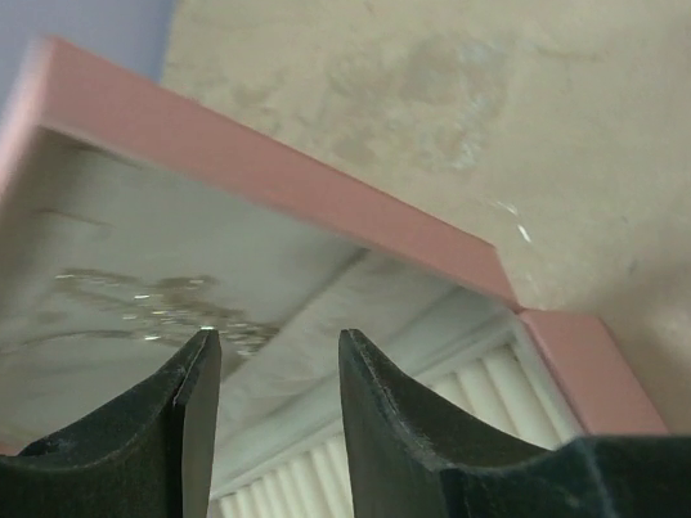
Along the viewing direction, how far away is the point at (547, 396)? about 206 millimetres
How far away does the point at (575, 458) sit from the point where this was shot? about 36 millimetres
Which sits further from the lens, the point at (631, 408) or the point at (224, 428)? the point at (224, 428)
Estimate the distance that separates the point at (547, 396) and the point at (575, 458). about 183 millimetres
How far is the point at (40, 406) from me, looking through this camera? about 220 millimetres
